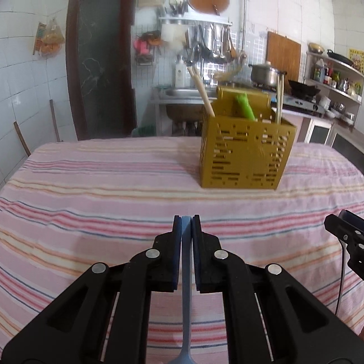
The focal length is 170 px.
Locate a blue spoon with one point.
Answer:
(186, 280)

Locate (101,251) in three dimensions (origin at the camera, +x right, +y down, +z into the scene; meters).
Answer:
(-0.103, 0.089, 0.192)

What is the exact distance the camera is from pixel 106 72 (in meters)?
1.178

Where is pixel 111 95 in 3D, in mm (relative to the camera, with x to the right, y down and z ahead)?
(-638, -776, 1322)

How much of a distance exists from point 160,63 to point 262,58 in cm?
93.6

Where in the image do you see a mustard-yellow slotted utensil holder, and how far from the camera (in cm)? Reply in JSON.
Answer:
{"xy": [245, 151], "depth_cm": 25.4}

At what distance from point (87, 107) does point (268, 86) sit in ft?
5.145

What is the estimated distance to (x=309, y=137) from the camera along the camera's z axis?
3.588 feet

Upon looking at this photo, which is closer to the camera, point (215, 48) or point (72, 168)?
point (72, 168)

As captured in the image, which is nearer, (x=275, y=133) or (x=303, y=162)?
(x=275, y=133)

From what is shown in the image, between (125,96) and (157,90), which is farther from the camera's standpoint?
(125,96)

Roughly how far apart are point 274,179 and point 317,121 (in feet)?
4.114

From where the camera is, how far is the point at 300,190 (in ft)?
0.950

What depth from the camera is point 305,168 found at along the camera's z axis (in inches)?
13.75

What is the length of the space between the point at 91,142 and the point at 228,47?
1.348 meters

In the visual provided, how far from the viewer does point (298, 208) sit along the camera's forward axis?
0.823 feet

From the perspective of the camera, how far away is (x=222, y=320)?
133mm

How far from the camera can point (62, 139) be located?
1.482m

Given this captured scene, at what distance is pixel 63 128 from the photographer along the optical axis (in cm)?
141.2
